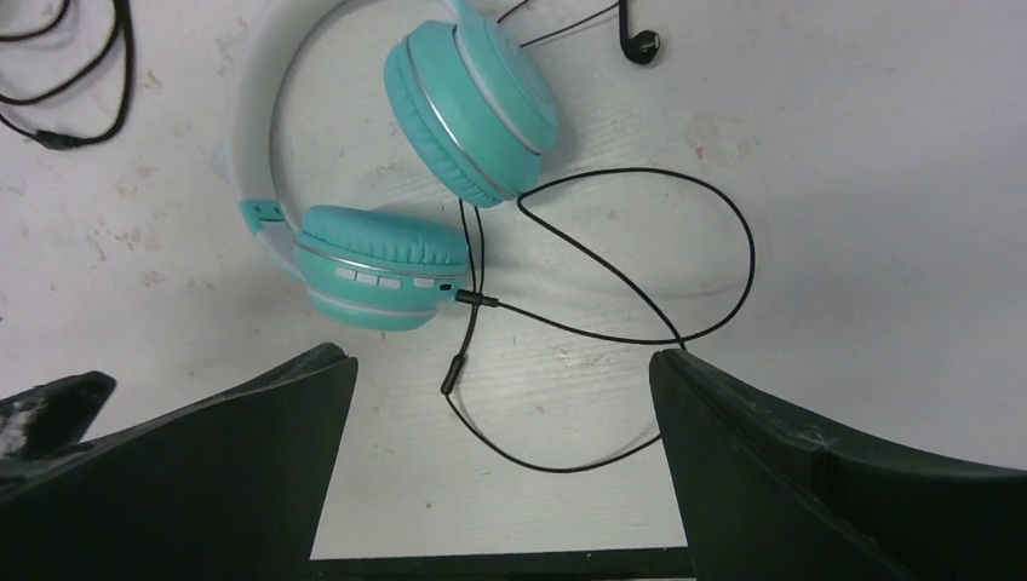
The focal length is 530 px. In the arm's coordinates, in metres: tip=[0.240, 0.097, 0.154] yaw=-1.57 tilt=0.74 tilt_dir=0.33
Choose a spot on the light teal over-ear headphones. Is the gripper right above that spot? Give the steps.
Light teal over-ear headphones: at (376, 260)
Spot straight below the gripper: (580, 275)
Offset right in the picture: about -0.081 m
Offset up in the picture: about 0.015 m
Picture right, in the arm's axes = (cos(yaw), sin(yaw)) = (cos(-1.57), sin(-1.57)) = (0.001, -1.000)
Picture up, in the arm's axes = (-sin(yaw), cos(yaw)) = (1.000, 0.001)
Move = offset right * picture right + offset up * picture up = -0.081 * (0.001, -1.000) + 0.015 * (1.000, 0.001) = (0.015, 0.081) m
Goal = tip + move = (0.240, 0.097) + (0.015, 0.081) = (0.255, 0.178) m
Distance to move = sqrt(0.015^2 + 0.081^2) = 0.082 m
Lined up (within 0.02 m)? 0.082 >= 0.02, so no
